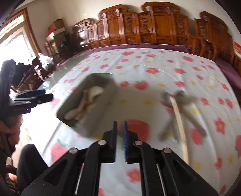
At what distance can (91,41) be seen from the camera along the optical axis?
4.431 feet

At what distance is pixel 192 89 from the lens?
0.25 metres

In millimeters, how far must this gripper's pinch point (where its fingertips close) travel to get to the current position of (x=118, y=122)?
107

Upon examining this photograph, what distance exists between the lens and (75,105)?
298mm

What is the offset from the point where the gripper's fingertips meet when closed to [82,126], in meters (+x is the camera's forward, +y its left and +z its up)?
(0.063, 0.086, -0.019)

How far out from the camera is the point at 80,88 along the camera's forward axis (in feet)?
1.01

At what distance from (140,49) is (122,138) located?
0.59 meters

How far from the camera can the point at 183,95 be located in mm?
221

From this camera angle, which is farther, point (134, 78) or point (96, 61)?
point (96, 61)

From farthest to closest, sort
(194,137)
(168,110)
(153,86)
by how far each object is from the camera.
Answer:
(153,86), (168,110), (194,137)

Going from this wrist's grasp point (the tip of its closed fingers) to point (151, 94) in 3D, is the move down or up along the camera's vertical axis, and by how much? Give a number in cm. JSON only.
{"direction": "up", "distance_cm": 5.9}

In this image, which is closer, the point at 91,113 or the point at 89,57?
the point at 91,113

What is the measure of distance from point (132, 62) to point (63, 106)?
14.44 inches

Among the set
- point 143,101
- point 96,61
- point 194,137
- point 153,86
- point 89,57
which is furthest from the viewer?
point 89,57

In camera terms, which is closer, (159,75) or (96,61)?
(159,75)

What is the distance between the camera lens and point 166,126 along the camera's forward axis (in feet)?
0.64

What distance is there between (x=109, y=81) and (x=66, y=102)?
0.17 meters

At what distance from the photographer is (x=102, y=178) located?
145 millimetres

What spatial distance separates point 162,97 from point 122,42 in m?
1.26

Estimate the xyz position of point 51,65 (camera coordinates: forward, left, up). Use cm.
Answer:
(137.8, 137.0, 72.8)

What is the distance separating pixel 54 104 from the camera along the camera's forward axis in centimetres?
36.1

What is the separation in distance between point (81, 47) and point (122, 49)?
4.465ft

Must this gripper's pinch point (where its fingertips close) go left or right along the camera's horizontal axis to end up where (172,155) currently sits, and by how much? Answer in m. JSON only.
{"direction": "right", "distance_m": 0.041}

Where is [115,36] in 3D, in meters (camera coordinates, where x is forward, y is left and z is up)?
(1.143, 0.073, 0.987)

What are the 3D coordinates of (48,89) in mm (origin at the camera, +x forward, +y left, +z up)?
(489, 484, 79)

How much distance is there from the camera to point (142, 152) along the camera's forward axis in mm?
67

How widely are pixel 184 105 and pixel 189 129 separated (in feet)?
0.24
